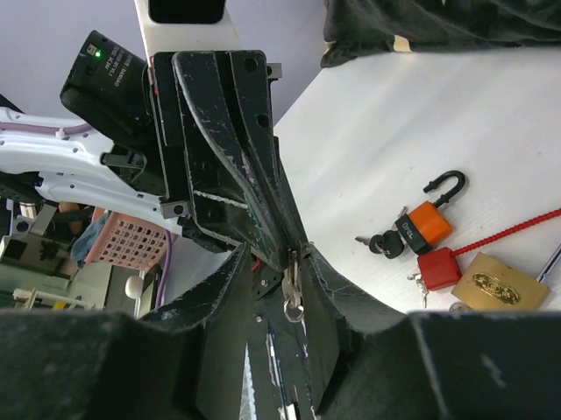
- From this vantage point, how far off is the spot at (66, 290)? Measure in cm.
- 511.9 cm
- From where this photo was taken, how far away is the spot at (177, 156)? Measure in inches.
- 8.2 in
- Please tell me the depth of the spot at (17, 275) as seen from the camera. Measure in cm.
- 478.8 cm
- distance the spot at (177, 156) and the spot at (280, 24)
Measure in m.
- 0.536 m
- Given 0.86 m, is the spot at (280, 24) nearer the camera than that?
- yes
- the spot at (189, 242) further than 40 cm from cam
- yes
